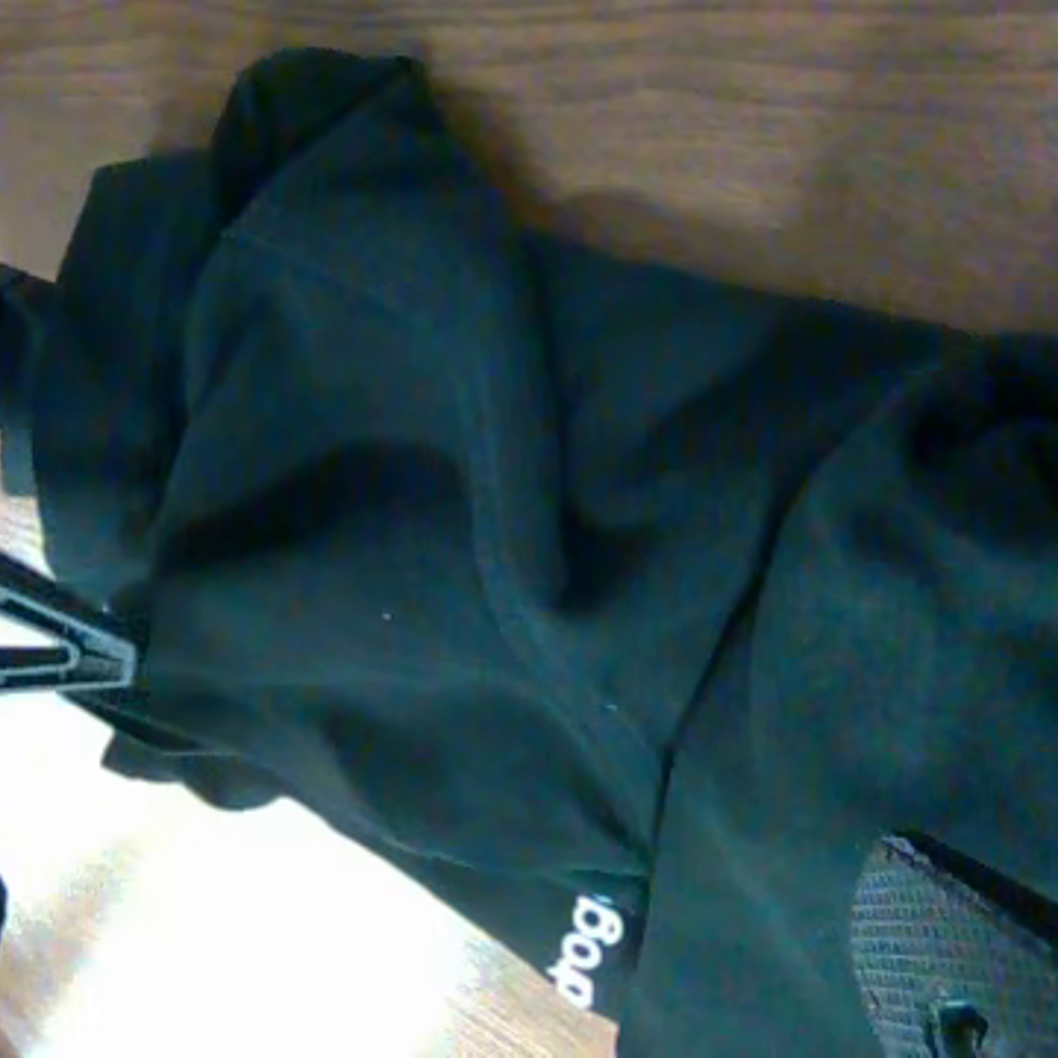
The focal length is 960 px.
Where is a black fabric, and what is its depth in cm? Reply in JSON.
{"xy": [671, 577], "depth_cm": 16.5}
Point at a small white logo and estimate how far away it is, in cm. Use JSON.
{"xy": [592, 938], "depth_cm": 19.8}
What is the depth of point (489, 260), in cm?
18.2
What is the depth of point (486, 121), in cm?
20.5
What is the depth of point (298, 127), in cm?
20.6
